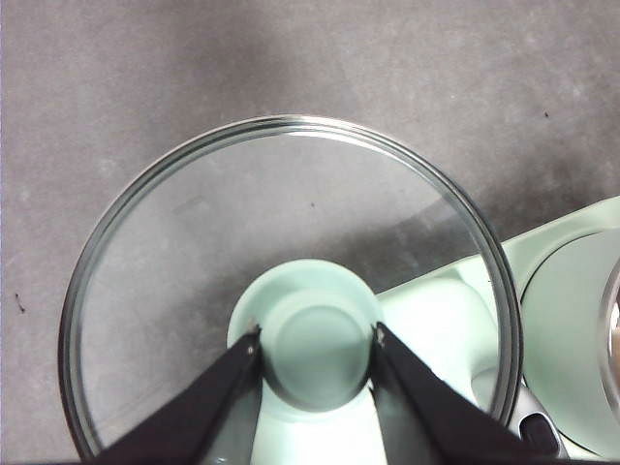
Question: Tell me the distance from the camera to pixel [209, 431]. Use a full sentence.
Answer: The estimated depth of pixel [209, 431] from the camera is 7.7 centimeters.

Question: Which is the far one, pixel [341, 407] or pixel [213, 267]? Use a full sentence.
Answer: As for pixel [341, 407] and pixel [213, 267], the farther away is pixel [213, 267].

Question: Depth reading at pixel [512, 425]? Tell me briefly.
Answer: The z-distance from the camera to pixel [512, 425] is 22.9 centimeters.

Question: How much distance separates the camera from pixel [108, 327]? Tell me briefly.
Answer: Pixel [108, 327] is at a depth of 33.8 centimeters.

Question: Guess how far pixel [40, 232] is from the lens. Tell me briefly.
Answer: Pixel [40, 232] lies at roughly 34.4 centimeters from the camera.

Question: Taking 21 centimeters as the threshold, is pixel [376, 203] beyond it from the camera? Reply YES or NO.
Answer: YES.

